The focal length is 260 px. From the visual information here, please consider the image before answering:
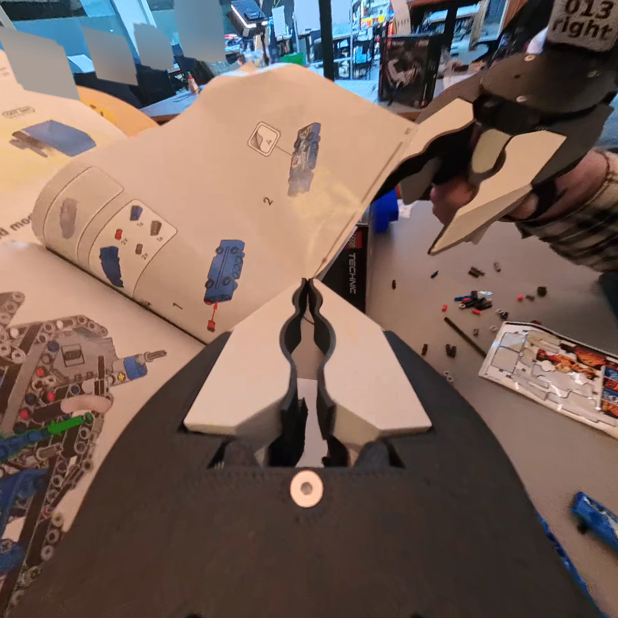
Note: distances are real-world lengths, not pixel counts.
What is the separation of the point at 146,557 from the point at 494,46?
2.966 m

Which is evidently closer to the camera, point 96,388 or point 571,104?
point 96,388

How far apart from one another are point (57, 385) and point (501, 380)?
15.66 inches

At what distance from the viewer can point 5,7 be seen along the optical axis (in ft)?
12.720

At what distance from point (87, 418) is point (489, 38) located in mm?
5774

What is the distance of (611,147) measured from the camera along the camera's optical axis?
2.079 m

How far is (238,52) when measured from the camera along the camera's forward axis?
2.394 meters

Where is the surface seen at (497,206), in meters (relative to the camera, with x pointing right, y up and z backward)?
(0.111, 0.060, -0.152)

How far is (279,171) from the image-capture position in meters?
0.155

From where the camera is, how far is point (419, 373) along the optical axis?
7.8 centimetres

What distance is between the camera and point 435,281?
44.3 centimetres

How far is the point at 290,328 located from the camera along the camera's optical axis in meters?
0.100

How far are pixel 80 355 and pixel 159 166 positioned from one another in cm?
10.6

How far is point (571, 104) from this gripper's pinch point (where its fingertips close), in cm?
19.2

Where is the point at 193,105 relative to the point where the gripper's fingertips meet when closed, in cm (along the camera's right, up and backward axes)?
(-7.3, 11.2, -1.1)

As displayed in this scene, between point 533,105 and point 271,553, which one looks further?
point 533,105

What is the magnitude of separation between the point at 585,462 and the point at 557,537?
0.080 meters

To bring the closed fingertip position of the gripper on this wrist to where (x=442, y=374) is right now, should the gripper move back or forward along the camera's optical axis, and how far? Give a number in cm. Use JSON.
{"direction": "forward", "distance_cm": 18.1}

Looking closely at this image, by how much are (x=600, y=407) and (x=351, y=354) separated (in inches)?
14.57

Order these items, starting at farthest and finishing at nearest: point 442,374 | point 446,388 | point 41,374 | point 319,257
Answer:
point 442,374 → point 319,257 → point 41,374 → point 446,388

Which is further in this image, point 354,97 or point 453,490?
point 354,97

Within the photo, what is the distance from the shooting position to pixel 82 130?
0.170m

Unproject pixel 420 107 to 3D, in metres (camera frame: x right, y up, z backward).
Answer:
(0.567, 1.028, -1.322)

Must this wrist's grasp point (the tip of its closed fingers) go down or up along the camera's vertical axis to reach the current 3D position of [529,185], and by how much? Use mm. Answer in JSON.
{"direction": "up", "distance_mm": 56}

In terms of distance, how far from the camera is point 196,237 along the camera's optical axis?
141 mm

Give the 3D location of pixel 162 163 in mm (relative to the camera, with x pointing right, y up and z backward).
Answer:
(-82, 81, -145)

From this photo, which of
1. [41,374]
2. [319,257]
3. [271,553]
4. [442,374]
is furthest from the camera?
[442,374]
